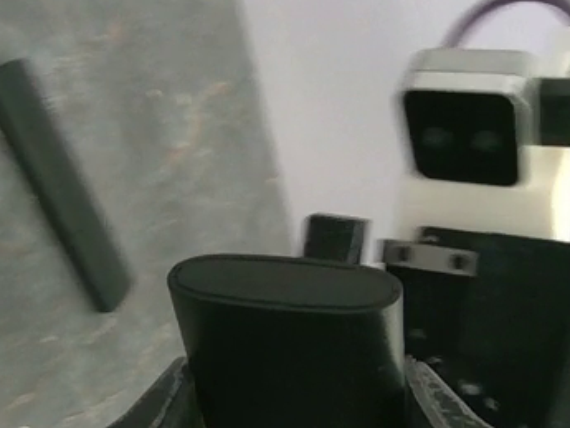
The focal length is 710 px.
depth of the slim black bar at (53, 184) (cm): 40.8
depth of the point at (539, 321) (cm): 22.4
depth of the point at (108, 66) (cm): 50.7
depth of the point at (76, 247) (cm): 41.6
